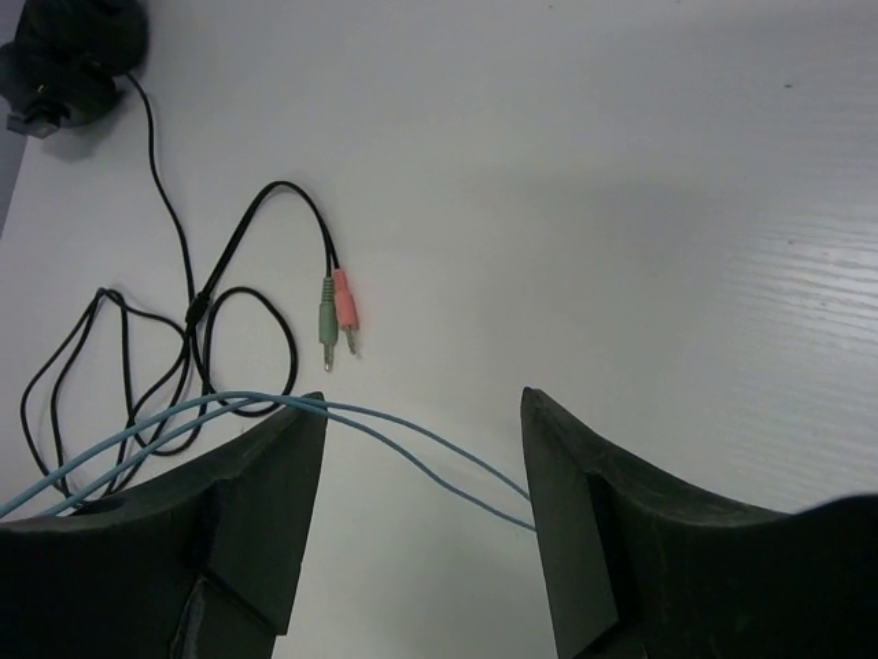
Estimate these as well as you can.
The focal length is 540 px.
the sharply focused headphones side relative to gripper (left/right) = left
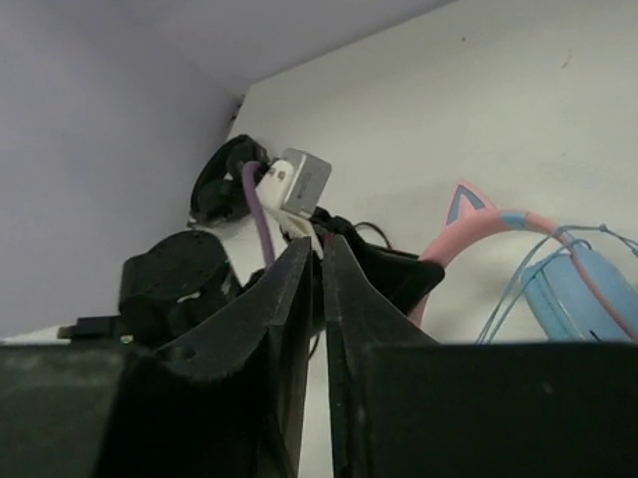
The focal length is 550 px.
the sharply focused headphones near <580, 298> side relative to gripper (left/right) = right
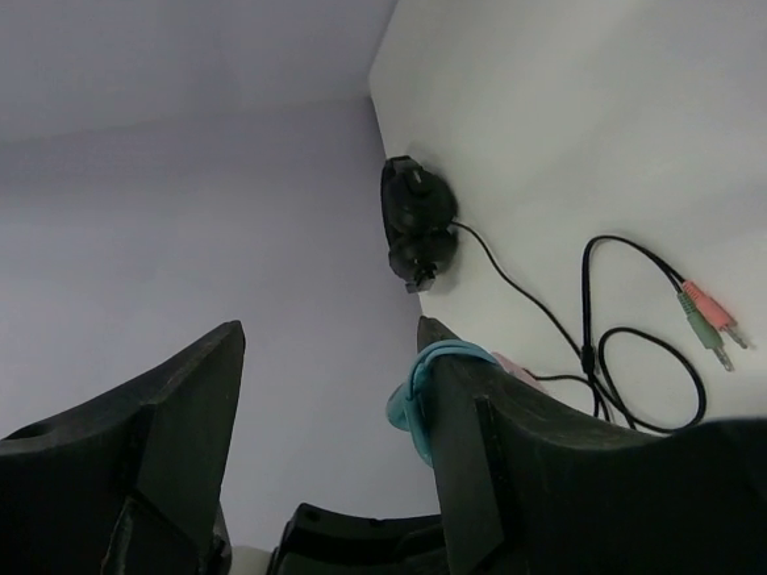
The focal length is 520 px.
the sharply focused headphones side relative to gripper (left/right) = right
